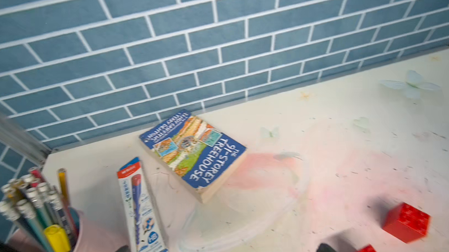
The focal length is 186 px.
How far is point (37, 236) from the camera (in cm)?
19.2
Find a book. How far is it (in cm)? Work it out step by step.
Position in the image: (194, 150)
Endpoints: (171, 170), (212, 126)
Apparent span = √((212 - 171)² + (170 - 126)²) = 60 px
Real span ≈ 12.4 cm
Distance = focal length · real span / apparent span = 186 · 12.4 / 60 = 38.4 cm
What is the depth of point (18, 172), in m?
0.437
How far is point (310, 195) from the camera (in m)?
0.323
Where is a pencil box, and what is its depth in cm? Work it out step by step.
Position in the image: (142, 216)
Endpoints: (126, 216), (156, 210)
Apparent span = √((156 - 126)² + (216 - 210)²) = 31 px
Real span ≈ 5.5 cm
Distance = focal length · real span / apparent span = 186 · 5.5 / 31 = 33.0 cm
